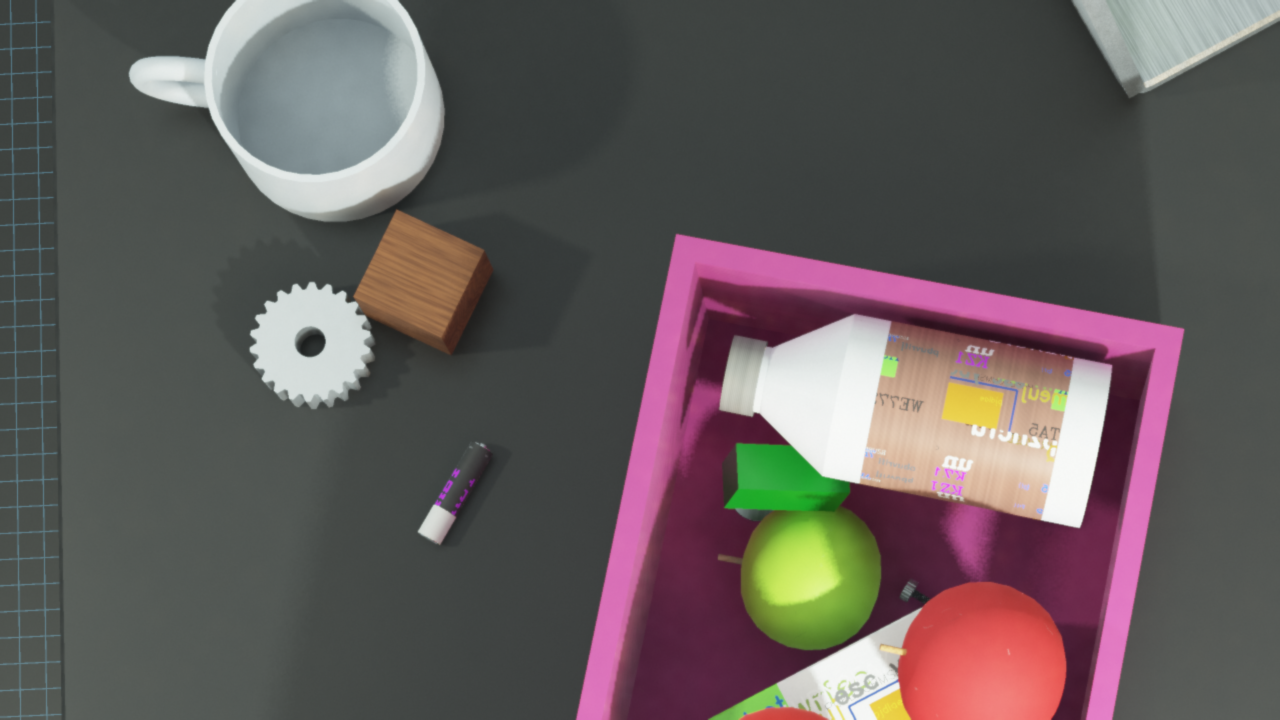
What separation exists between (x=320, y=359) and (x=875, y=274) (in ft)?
0.83

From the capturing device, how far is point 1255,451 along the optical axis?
1.82 m

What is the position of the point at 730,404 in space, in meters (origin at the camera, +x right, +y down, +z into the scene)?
(0.035, 0.017, 1.729)

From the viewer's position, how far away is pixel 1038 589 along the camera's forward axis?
1.81m

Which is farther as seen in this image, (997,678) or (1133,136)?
(1133,136)

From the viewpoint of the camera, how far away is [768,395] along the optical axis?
1723mm

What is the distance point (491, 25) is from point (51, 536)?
3.156ft

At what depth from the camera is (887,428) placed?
5.586 feet

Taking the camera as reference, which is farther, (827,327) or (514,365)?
(514,365)

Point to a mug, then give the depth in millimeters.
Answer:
[315,101], 1867 millimeters

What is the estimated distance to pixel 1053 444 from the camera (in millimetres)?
1697

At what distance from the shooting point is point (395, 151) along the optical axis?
5.887 feet

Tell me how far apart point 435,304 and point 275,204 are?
9.7 centimetres

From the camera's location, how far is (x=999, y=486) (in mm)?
1707

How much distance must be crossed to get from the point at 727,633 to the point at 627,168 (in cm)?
20.1

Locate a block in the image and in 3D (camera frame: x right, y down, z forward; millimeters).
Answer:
(777, 480), at (54, 48, 1749)

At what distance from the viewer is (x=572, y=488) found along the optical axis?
1835 mm

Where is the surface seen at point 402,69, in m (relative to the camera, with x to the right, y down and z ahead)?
(-0.100, -0.122, 1.867)
